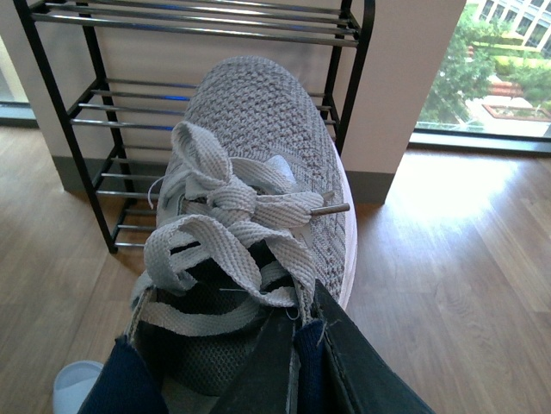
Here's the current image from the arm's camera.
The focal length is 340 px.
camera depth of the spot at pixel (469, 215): 1045 millimetres
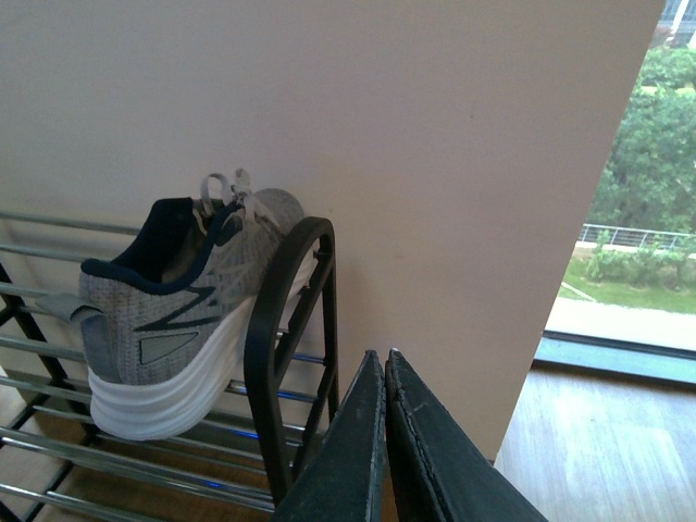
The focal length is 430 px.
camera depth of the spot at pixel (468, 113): 385 millimetres
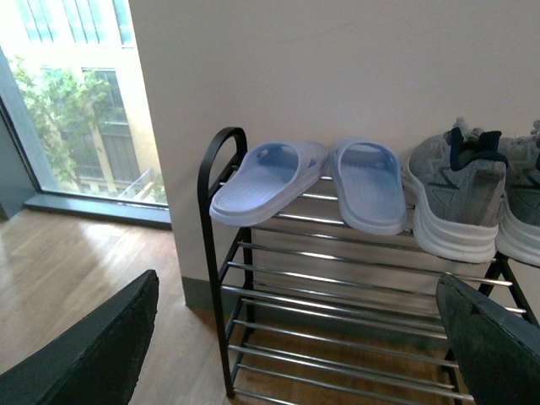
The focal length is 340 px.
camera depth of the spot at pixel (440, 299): 98 millimetres
